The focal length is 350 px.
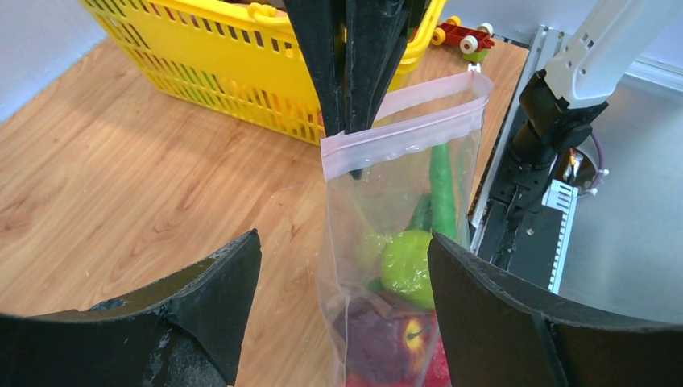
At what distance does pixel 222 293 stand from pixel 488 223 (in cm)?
44.8

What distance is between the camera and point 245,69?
41.2 cm

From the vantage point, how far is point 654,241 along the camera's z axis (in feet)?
1.56

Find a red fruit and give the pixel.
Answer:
[434, 372]

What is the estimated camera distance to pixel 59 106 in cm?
55.9

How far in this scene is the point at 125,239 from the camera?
46.1 centimetres

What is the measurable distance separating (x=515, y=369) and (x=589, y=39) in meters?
0.39

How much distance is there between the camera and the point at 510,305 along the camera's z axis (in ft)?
0.25

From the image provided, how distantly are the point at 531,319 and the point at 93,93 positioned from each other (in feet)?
2.33

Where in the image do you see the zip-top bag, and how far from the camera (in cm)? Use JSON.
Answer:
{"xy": [403, 201], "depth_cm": 18.2}

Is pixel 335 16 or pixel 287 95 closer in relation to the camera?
pixel 335 16

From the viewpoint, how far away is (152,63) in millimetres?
485

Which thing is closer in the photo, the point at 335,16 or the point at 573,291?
the point at 335,16

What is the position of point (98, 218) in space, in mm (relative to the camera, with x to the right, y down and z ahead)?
(-343, 30, 474)

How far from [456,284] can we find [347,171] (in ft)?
0.22

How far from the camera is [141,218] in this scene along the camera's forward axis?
1.563 feet

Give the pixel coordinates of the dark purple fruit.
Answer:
(379, 343)

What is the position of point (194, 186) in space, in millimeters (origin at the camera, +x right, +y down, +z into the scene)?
(-221, -15, 500)

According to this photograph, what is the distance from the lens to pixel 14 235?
18.16 inches

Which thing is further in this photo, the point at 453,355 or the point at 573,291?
the point at 573,291
